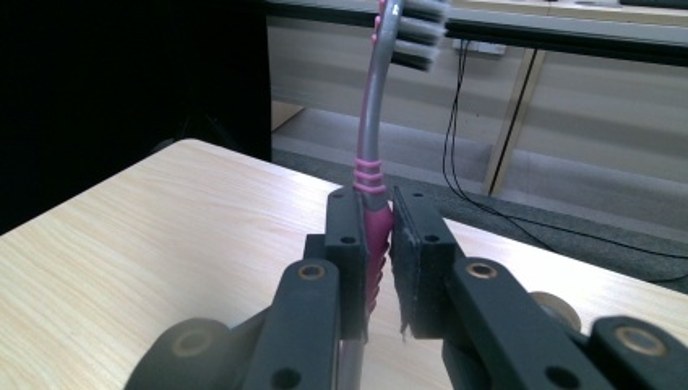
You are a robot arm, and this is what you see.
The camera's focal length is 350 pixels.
**Question:** Would you say the spot at pixel (330, 164) sits under 3 m away from the camera? Return a boolean.
**Answer:** true

**Question:** Estimate the camera's range to the spot at pixel (21, 56). Tell me briefly.
**Answer:** I'd say 0.824 m.

**Question:** Who's closer to the camera, the spot at pixel (651, 244) or the spot at pixel (138, 337)? Tell me briefly.
**Answer:** Should be the spot at pixel (138, 337).

**Question:** I need to know which of the spot at pixel (103, 361) and the spot at pixel (172, 189) is farther from the camera. Tell me briefly.
**Answer:** The spot at pixel (172, 189) is farther.

**Question:** Could you estimate how far the spot at pixel (210, 119) is from the camera? Tell me briefly.
**Answer:** Around 1.382 m.

**Question:** If you stretched a string from the spot at pixel (210, 119) straight to the spot at pixel (21, 56), how long would it be? Tell me briefly.
**Answer:** Approximately 0.605 m.

